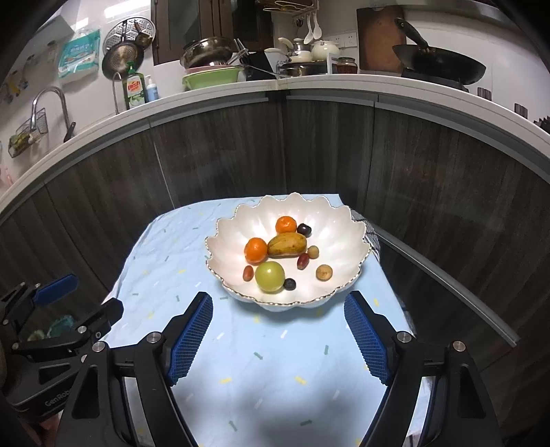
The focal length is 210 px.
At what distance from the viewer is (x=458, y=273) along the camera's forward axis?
345 millimetres

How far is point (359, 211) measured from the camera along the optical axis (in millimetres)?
567

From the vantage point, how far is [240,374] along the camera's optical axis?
0.237 m

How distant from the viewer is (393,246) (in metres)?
0.502

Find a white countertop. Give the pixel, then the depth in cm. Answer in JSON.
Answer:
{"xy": [344, 83], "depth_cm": 38.3}

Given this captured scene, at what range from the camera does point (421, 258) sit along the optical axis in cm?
43.5

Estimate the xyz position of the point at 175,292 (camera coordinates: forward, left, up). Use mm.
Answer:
(352, 191, -104)

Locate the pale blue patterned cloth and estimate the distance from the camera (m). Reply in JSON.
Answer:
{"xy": [165, 261], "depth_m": 0.414}

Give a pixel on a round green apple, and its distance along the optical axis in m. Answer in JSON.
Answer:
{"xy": [270, 276], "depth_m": 0.316}

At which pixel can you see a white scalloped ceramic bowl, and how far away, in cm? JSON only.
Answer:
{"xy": [347, 237], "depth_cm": 38.4}

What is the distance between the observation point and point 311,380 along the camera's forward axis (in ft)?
0.734

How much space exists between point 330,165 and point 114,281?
2.806 feet

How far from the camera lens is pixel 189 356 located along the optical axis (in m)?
0.078

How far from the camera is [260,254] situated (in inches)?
14.70

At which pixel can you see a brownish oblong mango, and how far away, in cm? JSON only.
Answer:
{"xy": [287, 245], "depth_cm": 38.1}

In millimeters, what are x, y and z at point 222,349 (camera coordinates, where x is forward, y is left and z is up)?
(268, 80, -163)

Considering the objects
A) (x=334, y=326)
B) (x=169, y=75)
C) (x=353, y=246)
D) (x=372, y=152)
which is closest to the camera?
(x=334, y=326)

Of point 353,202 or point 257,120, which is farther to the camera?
point 257,120

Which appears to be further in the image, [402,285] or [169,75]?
[169,75]

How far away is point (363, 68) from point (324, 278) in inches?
41.50

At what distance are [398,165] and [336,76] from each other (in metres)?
0.262

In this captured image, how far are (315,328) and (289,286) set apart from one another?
81 mm
